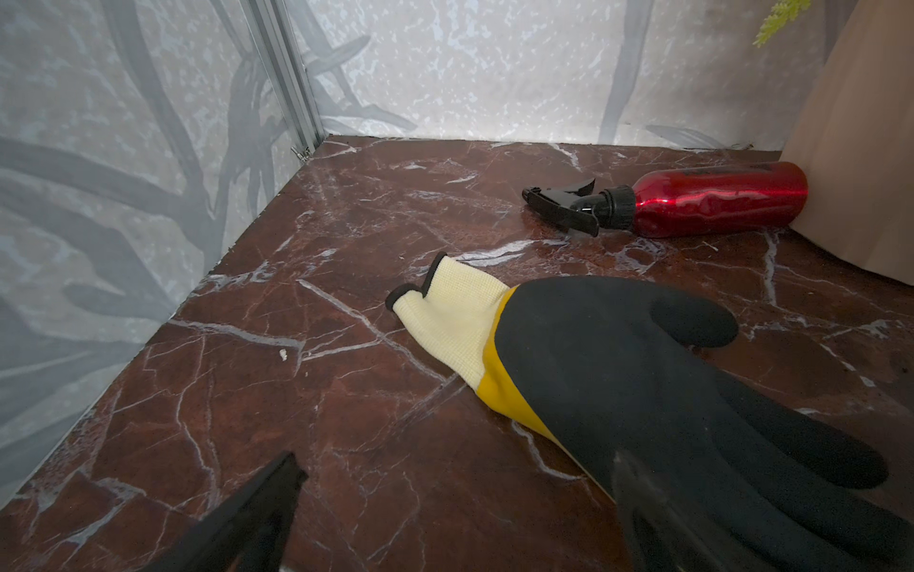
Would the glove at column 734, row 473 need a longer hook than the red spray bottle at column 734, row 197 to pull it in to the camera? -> no
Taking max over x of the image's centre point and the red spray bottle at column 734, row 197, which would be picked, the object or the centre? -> the object
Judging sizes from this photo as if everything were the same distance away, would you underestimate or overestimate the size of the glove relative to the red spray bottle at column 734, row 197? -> overestimate
